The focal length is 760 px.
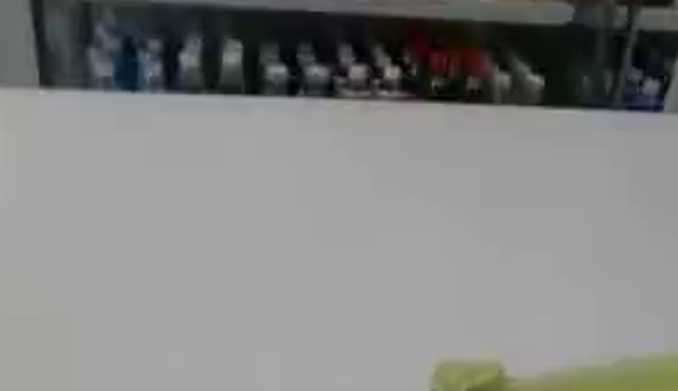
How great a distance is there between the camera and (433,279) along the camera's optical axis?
0.432 meters

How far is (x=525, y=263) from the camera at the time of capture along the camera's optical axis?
1.490ft

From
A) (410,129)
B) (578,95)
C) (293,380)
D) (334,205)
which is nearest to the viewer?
(293,380)

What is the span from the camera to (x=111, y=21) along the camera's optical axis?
59.04 inches

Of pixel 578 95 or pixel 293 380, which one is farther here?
pixel 578 95

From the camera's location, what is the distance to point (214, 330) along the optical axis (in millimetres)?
377

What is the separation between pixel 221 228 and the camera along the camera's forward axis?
1.526ft

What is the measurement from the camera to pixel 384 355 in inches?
14.45

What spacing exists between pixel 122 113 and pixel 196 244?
0.204 meters

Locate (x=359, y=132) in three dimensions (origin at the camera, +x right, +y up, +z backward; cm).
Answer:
(1.8, 5.0, -61.1)

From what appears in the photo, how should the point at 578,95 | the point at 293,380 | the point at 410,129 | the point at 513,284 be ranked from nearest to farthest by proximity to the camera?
the point at 293,380
the point at 513,284
the point at 410,129
the point at 578,95

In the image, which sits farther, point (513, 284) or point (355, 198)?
point (355, 198)

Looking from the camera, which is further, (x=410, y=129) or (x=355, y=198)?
(x=410, y=129)

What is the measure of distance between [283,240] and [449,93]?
3.349 feet

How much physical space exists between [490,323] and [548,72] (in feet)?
3.995

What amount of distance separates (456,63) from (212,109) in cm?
90.6

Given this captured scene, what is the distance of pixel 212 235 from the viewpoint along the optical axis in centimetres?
45.6

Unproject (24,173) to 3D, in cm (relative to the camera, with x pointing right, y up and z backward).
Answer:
(-20.0, 1.3, -50.7)

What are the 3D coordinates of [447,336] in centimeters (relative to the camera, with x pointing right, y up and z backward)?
(5.6, -7.3, -38.4)

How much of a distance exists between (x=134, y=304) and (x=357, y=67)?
1082 millimetres

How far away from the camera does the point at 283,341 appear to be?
1.219ft

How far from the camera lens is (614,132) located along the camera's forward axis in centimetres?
65.8

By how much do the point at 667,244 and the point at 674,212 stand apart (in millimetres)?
53
